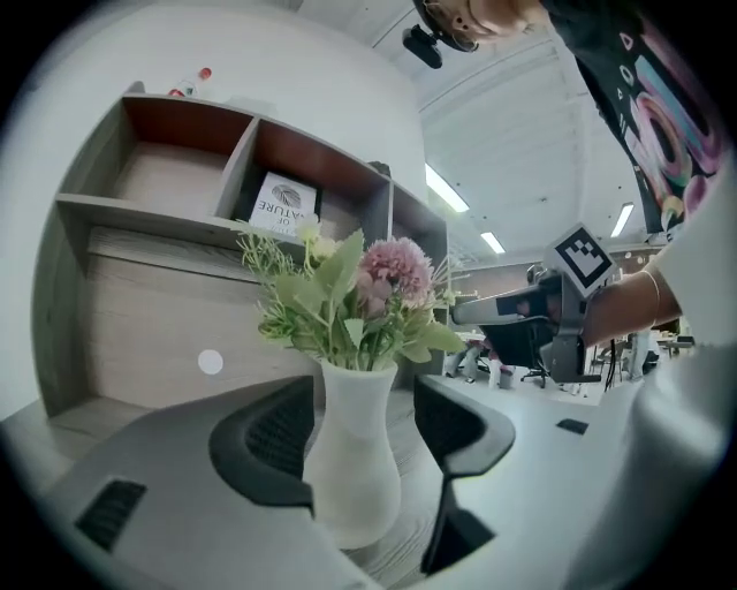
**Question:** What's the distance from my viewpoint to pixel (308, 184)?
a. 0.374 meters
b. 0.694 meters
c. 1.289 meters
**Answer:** a.

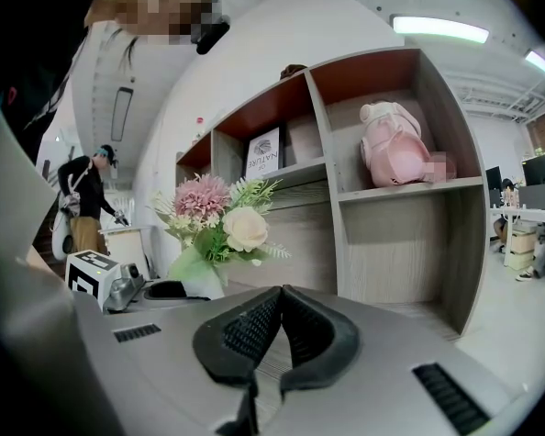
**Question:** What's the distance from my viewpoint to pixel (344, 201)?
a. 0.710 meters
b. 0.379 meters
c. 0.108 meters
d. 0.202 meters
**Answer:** d.

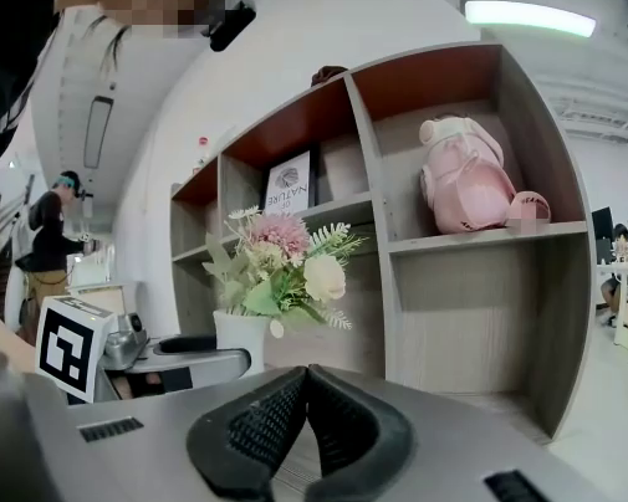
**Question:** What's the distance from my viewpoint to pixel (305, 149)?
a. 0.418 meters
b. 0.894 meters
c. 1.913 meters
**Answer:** a.

